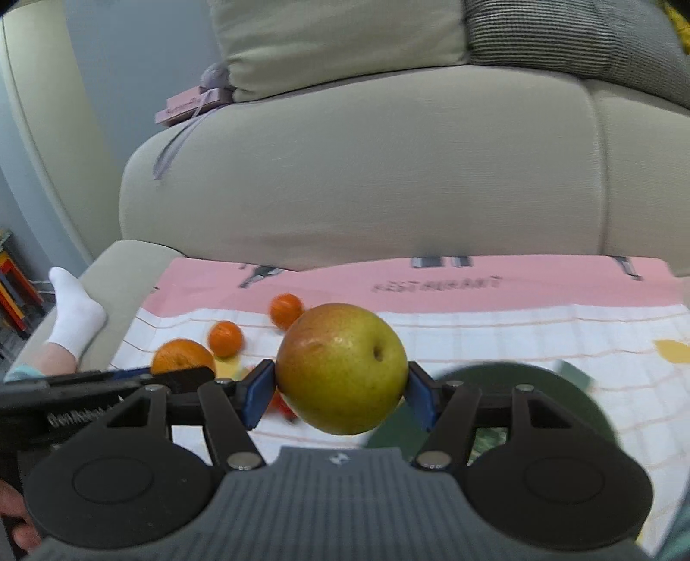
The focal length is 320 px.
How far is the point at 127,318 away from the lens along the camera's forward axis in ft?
1.585

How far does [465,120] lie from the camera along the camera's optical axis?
1.251 feet

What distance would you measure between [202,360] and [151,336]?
38.6 cm

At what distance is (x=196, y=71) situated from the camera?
552 millimetres

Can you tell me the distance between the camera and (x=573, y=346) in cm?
28.4

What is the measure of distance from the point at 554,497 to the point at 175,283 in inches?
24.49

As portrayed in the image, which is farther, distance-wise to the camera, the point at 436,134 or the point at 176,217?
the point at 176,217

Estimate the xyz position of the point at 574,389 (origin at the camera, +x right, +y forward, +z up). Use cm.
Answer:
(17.0, 18.2, -7.3)

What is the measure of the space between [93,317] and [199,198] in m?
0.295

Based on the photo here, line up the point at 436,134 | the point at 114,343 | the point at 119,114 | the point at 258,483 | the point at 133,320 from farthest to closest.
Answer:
the point at 119,114 → the point at 133,320 → the point at 114,343 → the point at 436,134 → the point at 258,483

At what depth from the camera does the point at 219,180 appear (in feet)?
1.702

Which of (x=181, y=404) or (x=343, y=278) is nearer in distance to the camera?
(x=181, y=404)

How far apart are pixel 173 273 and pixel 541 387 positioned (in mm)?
611

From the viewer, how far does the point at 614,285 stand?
0.320 m

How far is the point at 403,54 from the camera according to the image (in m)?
0.392

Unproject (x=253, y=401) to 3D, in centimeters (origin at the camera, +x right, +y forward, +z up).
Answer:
(-3.0, 10.4, -3.8)

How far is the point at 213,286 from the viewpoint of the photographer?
518mm

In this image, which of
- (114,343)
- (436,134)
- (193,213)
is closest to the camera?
(436,134)

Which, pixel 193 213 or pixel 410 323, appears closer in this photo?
pixel 410 323

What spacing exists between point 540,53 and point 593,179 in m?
0.210

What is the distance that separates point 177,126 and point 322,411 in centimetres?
67.7

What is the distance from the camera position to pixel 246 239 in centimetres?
54.6

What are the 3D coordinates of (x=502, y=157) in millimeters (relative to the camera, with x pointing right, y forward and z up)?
(223, 381, 182)
